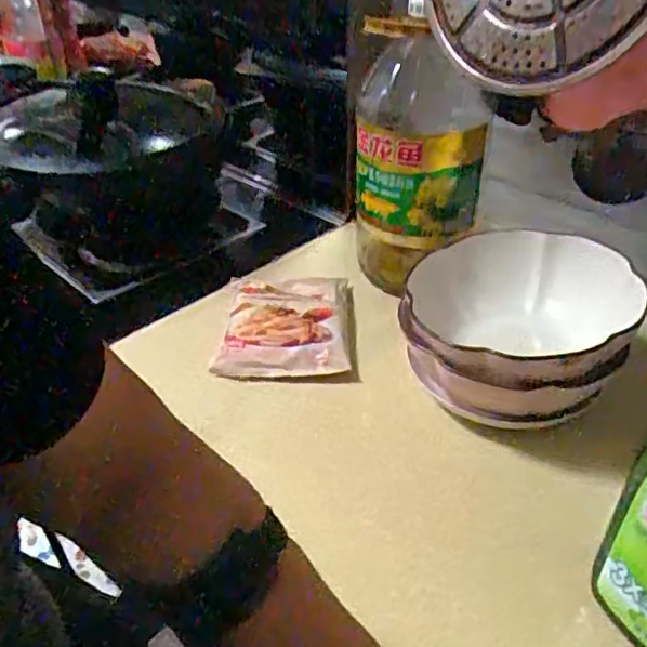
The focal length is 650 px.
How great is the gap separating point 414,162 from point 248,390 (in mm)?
309

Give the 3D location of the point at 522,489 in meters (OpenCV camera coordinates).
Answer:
(0.187, 0.156, 0.609)

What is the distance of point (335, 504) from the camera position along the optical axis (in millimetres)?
640

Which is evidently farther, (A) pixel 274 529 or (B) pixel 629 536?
(B) pixel 629 536

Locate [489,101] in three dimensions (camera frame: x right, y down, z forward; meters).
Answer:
(0.181, -0.242, 0.706)

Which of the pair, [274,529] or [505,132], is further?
[505,132]

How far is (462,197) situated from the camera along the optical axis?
702 millimetres

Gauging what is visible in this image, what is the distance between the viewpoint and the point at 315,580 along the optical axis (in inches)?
15.20

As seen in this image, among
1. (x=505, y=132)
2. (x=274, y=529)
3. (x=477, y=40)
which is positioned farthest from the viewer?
(x=505, y=132)

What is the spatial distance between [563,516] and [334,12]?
0.55 m

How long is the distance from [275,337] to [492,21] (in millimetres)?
377

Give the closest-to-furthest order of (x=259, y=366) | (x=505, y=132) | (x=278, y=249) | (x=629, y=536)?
(x=629, y=536), (x=259, y=366), (x=505, y=132), (x=278, y=249)

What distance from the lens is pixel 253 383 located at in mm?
702

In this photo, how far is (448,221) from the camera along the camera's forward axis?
2.412 ft

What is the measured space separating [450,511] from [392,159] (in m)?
0.38

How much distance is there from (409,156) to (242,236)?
33.0 centimetres

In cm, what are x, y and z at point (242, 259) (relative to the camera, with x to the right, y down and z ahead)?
(-12.4, -9.9, 99.9)

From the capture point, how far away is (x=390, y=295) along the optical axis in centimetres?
82.4

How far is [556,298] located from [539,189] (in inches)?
9.53

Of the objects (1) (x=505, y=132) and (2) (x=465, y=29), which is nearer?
(2) (x=465, y=29)

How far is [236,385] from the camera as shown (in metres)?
0.70

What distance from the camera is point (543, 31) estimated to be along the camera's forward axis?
528 millimetres

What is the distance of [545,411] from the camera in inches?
23.49
